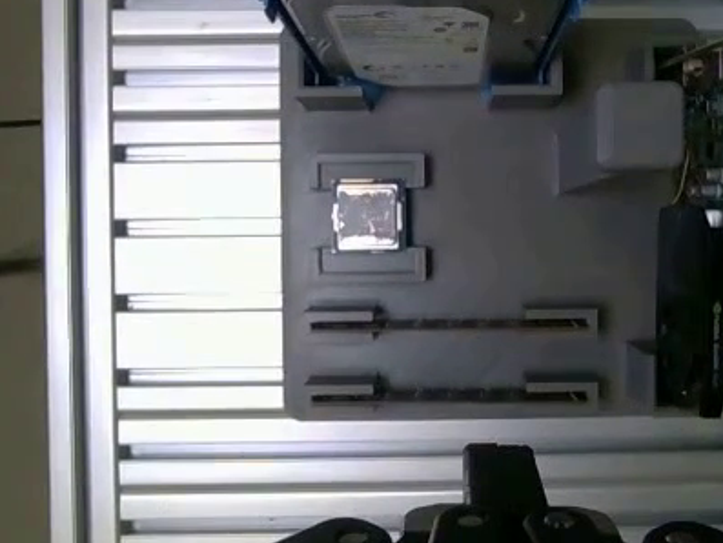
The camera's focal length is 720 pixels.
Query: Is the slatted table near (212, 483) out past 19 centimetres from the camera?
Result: yes
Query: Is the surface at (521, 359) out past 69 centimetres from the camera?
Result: no
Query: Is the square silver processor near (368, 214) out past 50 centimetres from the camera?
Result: no
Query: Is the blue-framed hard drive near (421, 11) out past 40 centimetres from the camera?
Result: no
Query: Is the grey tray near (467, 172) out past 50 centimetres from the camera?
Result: no
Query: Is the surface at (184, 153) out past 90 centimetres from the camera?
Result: no
